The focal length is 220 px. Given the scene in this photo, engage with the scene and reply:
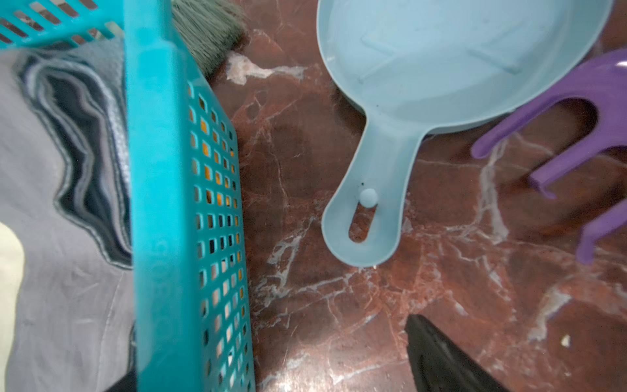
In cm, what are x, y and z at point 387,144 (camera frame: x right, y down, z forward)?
(4.3, -2.6, 11.7)

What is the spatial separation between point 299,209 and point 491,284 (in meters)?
0.121

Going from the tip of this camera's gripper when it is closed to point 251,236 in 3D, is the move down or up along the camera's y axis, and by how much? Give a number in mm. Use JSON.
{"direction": "up", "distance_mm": 24}

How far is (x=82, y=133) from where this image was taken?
0.088 meters

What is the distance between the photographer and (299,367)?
0.486ft

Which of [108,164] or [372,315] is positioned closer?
[108,164]

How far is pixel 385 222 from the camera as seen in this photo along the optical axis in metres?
0.115

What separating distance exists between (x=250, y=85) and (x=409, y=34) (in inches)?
4.49

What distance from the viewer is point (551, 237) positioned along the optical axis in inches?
4.78

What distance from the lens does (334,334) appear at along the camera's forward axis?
5.71 inches

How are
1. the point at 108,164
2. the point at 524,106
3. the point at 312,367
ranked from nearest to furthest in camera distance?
the point at 108,164 → the point at 524,106 → the point at 312,367

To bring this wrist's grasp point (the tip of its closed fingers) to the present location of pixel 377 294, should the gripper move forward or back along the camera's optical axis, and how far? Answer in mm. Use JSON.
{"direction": "forward", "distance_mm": 45}

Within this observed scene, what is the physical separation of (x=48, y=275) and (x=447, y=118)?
0.239 metres

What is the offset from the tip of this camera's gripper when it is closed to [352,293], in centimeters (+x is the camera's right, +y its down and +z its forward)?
(2.9, 0.8, 4.8)

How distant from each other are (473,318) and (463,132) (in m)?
0.103

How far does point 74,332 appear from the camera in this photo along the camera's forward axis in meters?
0.112

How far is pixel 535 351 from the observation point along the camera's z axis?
12.1 cm

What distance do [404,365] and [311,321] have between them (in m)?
0.061

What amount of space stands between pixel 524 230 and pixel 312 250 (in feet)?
0.407

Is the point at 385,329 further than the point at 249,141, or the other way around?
the point at 249,141

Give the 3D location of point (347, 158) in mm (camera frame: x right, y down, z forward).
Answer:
(27, -24, 149)

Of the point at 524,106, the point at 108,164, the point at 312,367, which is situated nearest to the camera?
the point at 108,164

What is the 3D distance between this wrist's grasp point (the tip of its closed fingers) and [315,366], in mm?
74

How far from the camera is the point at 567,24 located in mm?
119

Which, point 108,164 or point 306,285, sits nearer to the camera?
point 108,164

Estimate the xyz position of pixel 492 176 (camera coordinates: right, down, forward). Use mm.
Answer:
(109, -11, 129)

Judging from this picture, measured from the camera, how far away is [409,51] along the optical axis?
5.51 inches
